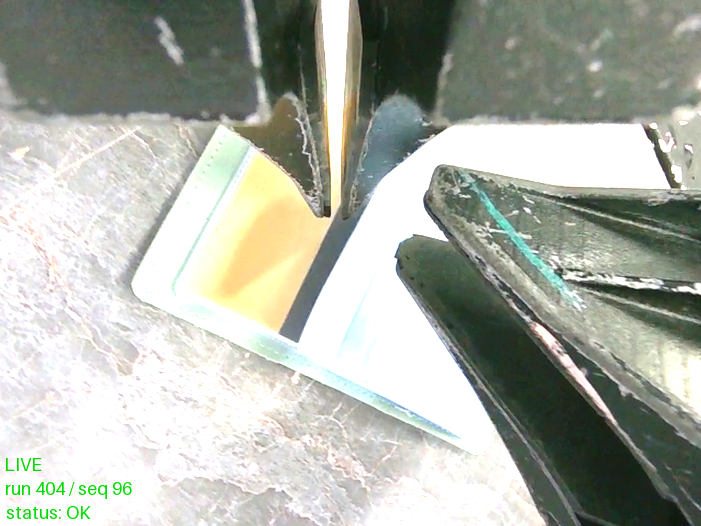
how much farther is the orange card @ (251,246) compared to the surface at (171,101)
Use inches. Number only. 5.2
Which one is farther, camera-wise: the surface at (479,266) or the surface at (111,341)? surface at (111,341)
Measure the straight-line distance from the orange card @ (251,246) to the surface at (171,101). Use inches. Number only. 5.2
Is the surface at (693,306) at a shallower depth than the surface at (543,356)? yes
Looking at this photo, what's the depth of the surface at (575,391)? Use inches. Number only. 4.7
